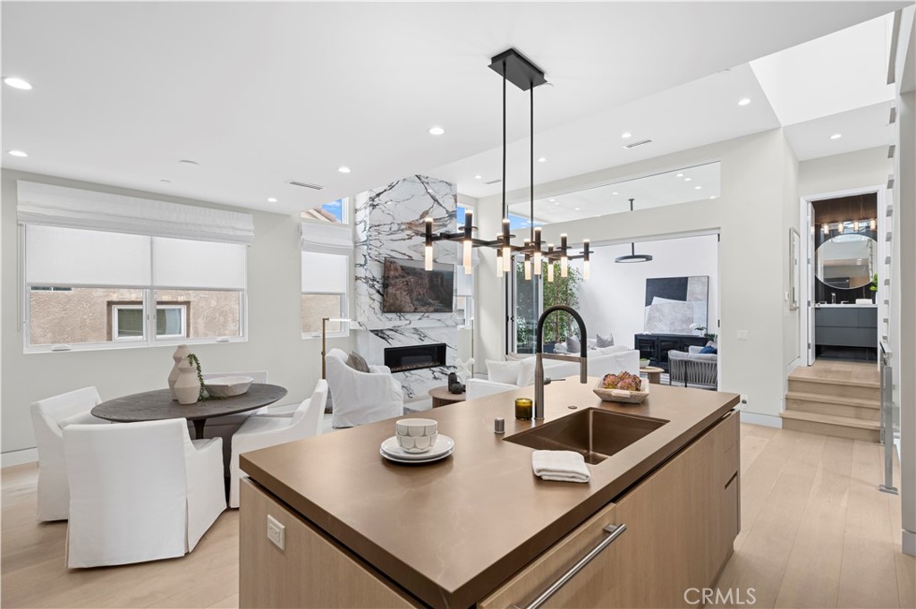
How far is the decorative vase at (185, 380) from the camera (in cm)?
290.0
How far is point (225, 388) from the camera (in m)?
3.130
